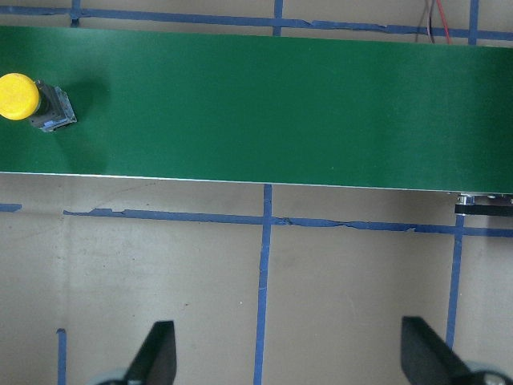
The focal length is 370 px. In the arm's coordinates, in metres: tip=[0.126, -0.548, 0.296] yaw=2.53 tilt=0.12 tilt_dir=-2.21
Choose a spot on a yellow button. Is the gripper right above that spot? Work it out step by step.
Yellow button: pixel (18, 90)
Going straight down, the gripper lands at: (268, 241)
Gap right in the picture ≈ -0.213 m
Gap up in the picture ≈ 0.150 m
Picture right, in the arm's axes = (cos(yaw), sin(yaw)) = (cos(2.53), sin(2.53)) = (-0.819, 0.574)
Picture up, in the arm's axes = (-sin(yaw), cos(yaw)) = (-0.574, -0.819)
Move = gap right × picture right + gap up × picture up = -0.213 × (-0.819, 0.574) + 0.150 × (-0.574, -0.819) = (0.088, -0.245) m
New position = tip + move = (0.126, -0.548) + (0.088, -0.245) = (0.214, -0.793) m
Distance to move = √(0.088² + (-0.245)²) = 0.260 m
Lined up (within 0.02 m)? 0.260 ≥ 0.02, so no
